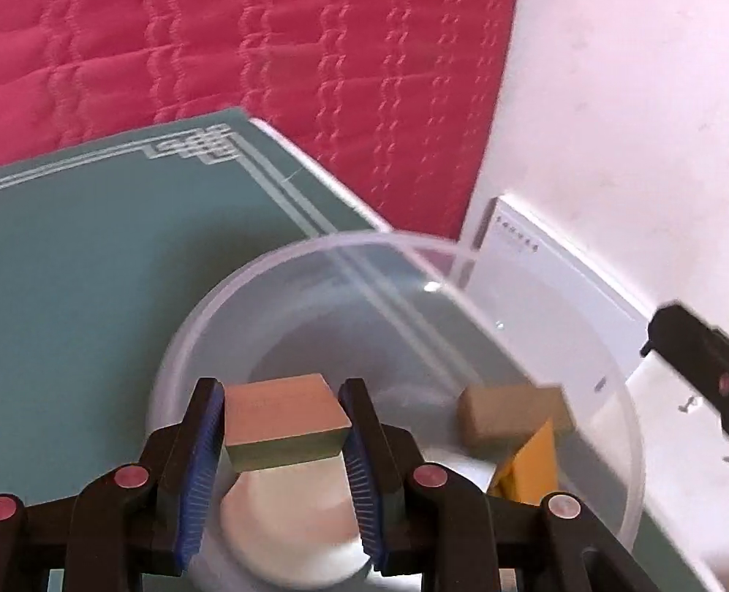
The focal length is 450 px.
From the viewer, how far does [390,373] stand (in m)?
0.232

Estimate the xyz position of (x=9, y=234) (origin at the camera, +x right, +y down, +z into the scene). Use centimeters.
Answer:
(-25.3, -4.3, 24.8)

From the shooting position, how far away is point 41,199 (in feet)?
0.918

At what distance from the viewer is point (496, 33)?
24.87 inches

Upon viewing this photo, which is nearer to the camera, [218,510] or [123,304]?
[218,510]

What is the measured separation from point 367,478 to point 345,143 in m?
0.545

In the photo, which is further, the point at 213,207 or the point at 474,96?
the point at 474,96

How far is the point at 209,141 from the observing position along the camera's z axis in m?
0.378

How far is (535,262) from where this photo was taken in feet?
2.733

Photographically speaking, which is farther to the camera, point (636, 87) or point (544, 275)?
point (544, 275)

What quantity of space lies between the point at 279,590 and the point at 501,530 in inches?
4.56

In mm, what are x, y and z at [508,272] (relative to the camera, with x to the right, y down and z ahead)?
(85, -13, 256)

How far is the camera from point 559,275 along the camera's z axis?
79.2 centimetres

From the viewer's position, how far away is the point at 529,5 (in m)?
0.621

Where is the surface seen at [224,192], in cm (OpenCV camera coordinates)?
(-10.5, -7.9, 32.4)

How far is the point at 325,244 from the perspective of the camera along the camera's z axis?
0.797 feet

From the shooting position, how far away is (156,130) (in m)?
0.378

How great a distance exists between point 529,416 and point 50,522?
0.667 ft

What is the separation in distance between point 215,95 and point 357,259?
29.2 centimetres

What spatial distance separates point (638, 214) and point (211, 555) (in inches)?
29.66

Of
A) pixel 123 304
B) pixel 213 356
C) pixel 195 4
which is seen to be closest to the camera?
pixel 213 356

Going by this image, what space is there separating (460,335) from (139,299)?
188 mm

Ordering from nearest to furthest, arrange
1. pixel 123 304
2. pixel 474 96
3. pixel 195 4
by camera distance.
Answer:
pixel 123 304 < pixel 195 4 < pixel 474 96
